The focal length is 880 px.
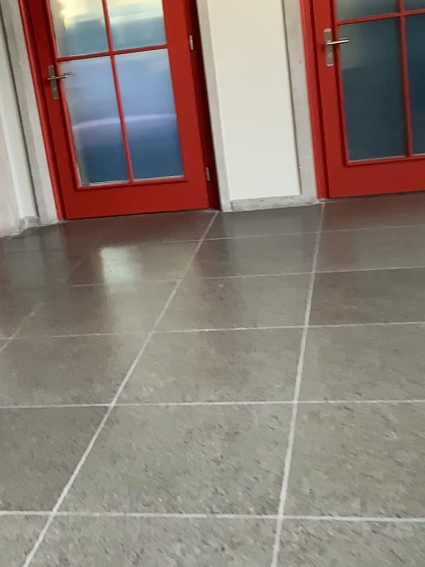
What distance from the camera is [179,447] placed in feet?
9.80

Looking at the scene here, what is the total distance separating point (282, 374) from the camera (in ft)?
11.2

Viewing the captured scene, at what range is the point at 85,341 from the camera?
3958mm

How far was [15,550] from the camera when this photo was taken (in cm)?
253

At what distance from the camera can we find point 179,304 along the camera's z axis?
14.0 ft

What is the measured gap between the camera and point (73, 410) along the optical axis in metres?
3.32

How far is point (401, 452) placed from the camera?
9.25ft

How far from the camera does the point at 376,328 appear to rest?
12.2 ft

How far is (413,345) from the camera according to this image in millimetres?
3534
